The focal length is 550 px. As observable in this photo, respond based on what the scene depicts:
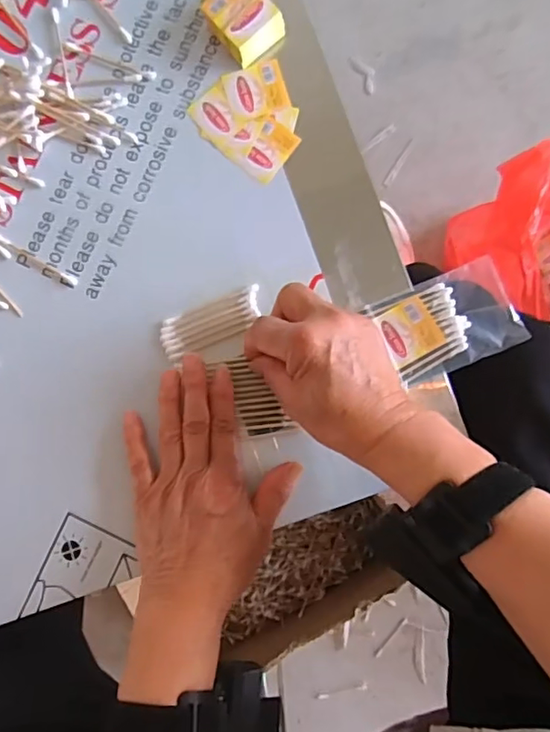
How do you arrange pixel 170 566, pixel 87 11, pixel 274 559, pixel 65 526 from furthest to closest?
pixel 274 559, pixel 87 11, pixel 65 526, pixel 170 566

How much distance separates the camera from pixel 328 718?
79.1 centimetres

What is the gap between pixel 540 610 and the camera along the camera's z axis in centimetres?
26.5

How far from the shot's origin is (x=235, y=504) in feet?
1.167

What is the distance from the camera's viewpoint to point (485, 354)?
0.392 metres

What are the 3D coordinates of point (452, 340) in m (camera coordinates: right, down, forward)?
(0.123, -0.017, 0.393)

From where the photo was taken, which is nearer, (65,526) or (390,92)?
(65,526)

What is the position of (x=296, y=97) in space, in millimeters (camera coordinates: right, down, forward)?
(15, -197, 419)

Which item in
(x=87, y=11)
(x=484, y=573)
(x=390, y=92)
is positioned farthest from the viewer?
(x=390, y=92)

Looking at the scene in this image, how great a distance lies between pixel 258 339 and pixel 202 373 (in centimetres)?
5.4

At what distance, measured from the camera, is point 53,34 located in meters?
0.420

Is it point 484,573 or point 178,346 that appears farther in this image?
point 178,346

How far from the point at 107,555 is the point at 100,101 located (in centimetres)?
33.3

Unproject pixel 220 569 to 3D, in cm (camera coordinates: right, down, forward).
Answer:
(-3.5, 12.9, 34.1)

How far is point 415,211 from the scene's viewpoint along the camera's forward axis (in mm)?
870

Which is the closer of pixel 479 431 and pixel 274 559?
pixel 479 431

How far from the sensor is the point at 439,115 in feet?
2.860

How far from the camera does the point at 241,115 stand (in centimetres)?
41.4

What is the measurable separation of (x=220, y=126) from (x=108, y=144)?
84mm

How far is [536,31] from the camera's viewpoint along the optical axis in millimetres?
913

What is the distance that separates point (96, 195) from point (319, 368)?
0.731 ft

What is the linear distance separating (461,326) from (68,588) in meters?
0.333

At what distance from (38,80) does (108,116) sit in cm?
5.4
